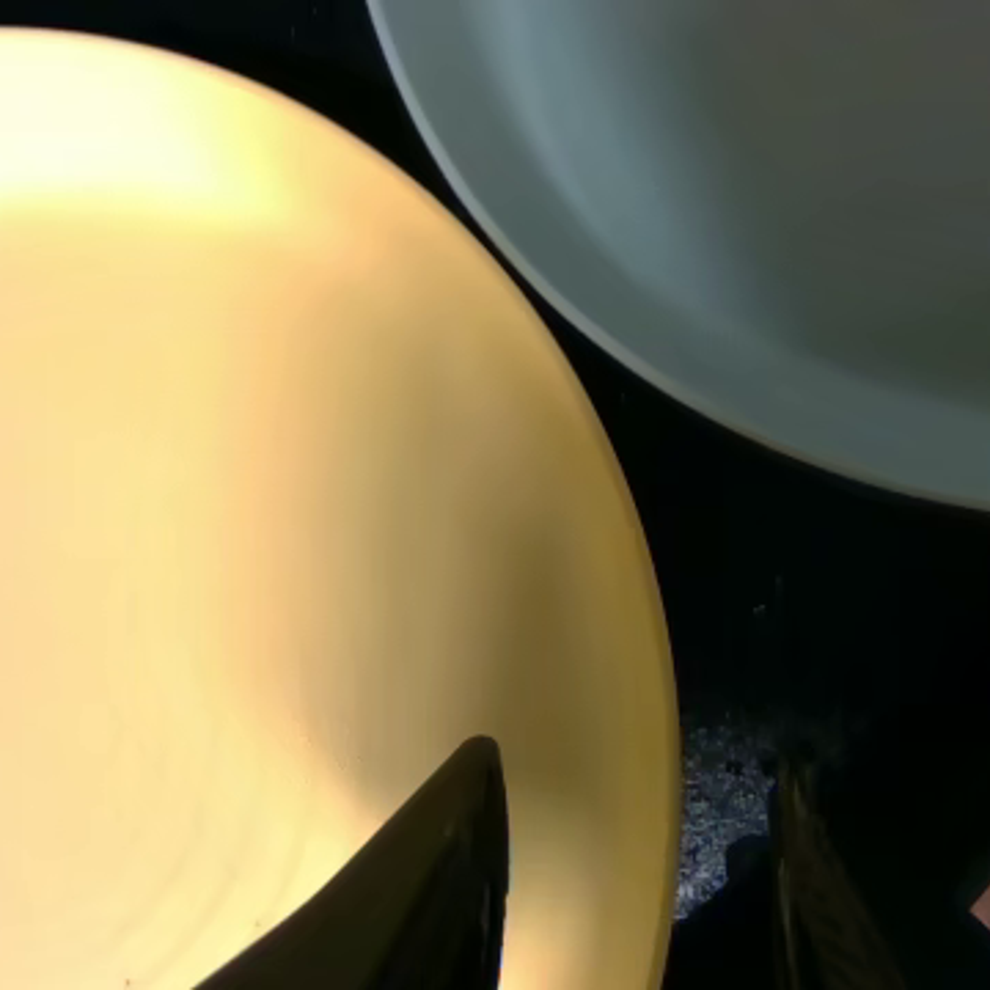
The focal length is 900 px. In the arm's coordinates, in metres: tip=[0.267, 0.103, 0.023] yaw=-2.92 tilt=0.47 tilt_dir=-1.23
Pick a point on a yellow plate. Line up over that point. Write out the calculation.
Yellow plate: at (199, 534)
Spot straight below the gripper: (628, 804)
Error right in the picture ≈ -0.060 m
Error up in the picture ≈ 0.030 m
Picture right, in the arm's axes = (cos(yaw), sin(yaw)) = (cos(-2.92), sin(-2.92)) = (-0.976, -0.220)
Picture up, in the arm's axes = (-sin(yaw), cos(yaw)) = (0.220, -0.976)
Move = error right × picture right + error up × picture up = -0.060 × (-0.976, -0.220) + 0.030 × (0.220, -0.976) = (0.065, -0.016) m
Goal = tip + move = (0.267, 0.103) + (0.065, -0.016) = (0.332, 0.087) m
Distance to move = √(0.065² + (-0.016)²) = 0.067 m
Lined up before moving (within 0.02 m)? 0.067 ≥ 0.02, so no
